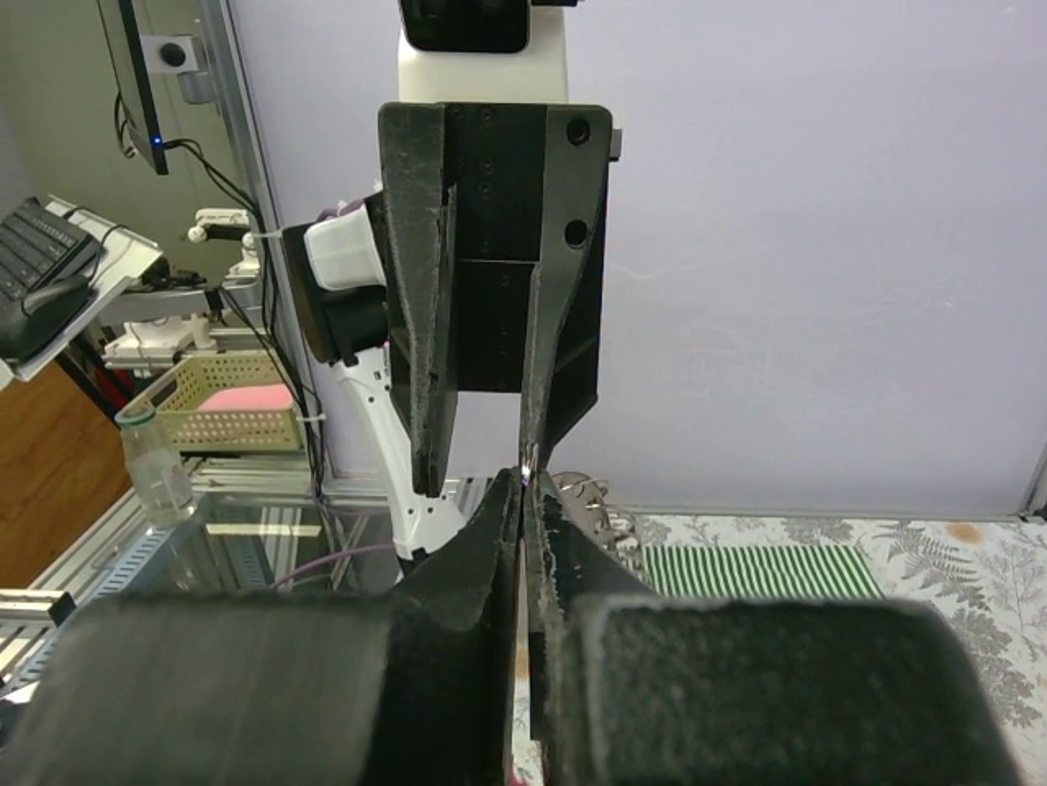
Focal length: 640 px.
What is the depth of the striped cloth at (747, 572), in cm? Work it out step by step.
Physical span ≈ 26.0 cm
Endpoints: (647, 572), (869, 572)
Apparent span = 869 − 647 = 222 px
Depth = focal length × physical span ÷ apparent span = 640 × 26.0 ÷ 222 = 75.0 cm
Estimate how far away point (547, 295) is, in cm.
19.0
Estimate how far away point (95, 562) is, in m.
0.815
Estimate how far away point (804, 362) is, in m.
0.818
